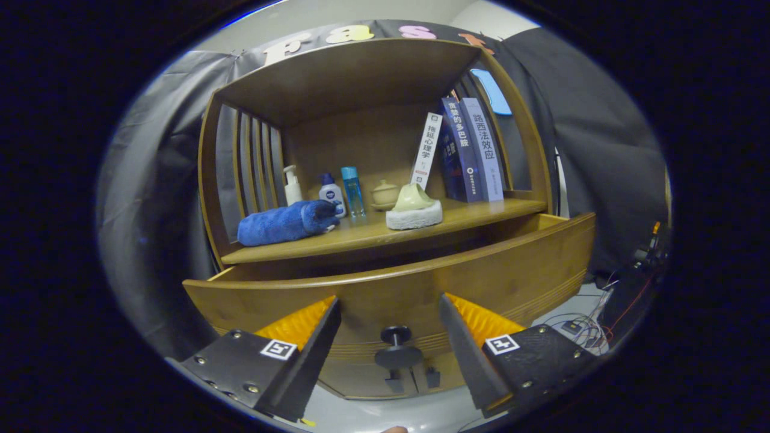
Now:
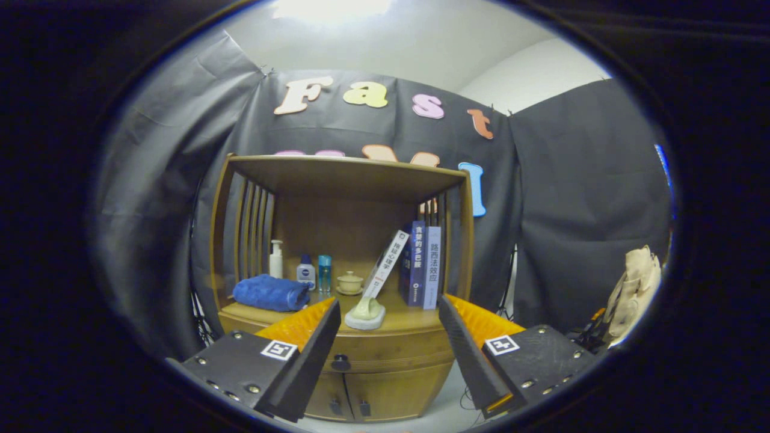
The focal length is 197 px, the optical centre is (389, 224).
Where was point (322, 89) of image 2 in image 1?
[302, 42]
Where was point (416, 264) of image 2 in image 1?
[463, 143]
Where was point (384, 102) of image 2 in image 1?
[370, 35]
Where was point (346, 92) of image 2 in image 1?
[327, 37]
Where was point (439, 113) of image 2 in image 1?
[431, 36]
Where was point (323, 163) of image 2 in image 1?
[317, 56]
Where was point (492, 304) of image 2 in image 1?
hidden
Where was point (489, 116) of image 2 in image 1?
[483, 39]
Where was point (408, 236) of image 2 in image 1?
[441, 117]
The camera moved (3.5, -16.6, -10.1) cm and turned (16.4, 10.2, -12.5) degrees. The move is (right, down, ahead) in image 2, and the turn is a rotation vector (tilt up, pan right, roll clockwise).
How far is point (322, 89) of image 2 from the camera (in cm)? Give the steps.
In image 1: (302, 42)
Lens distortion: too large to triangulate
Depth by eye: about 77.3 cm
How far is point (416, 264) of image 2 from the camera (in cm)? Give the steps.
In image 1: (463, 143)
Lens distortion: too large to triangulate
Depth by eye: about 50.6 cm
